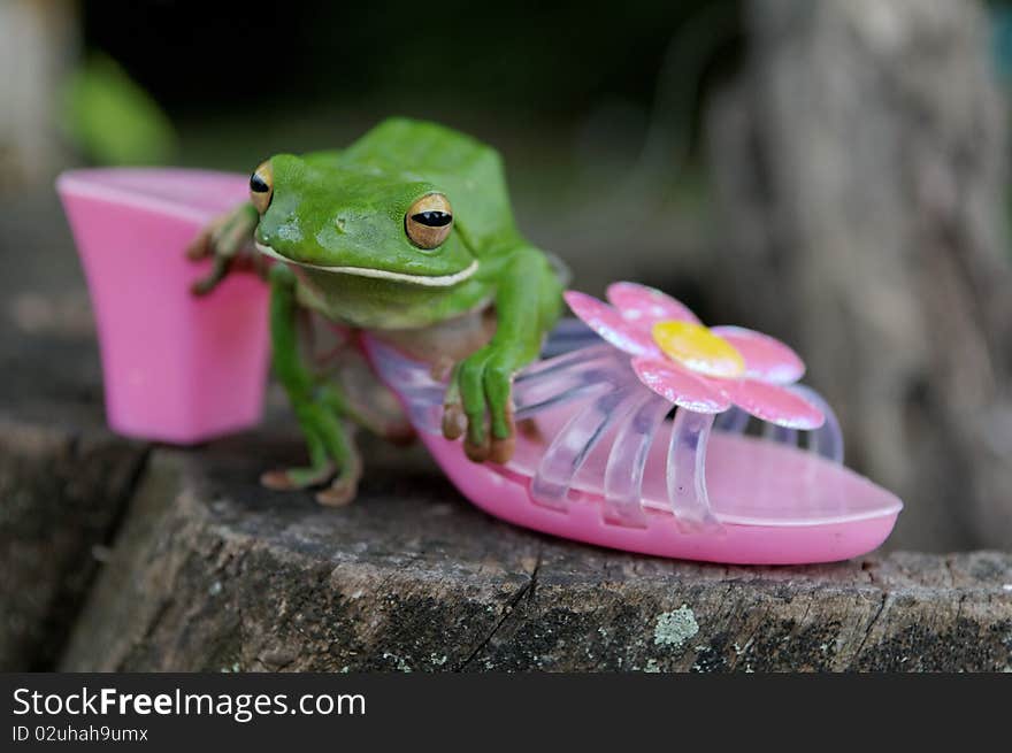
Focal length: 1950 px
<question>Is the green tree frog located at x=392, y=281 small enough across to fit a 0.07 m opening? (Y/N)</question>
<answer>Y</answer>
<question>Range to the pink flower decoration located at x=694, y=370? Use a full sentence.</question>
<answer>Looking through the camera, the pink flower decoration located at x=694, y=370 is about 0.352 m away.</answer>
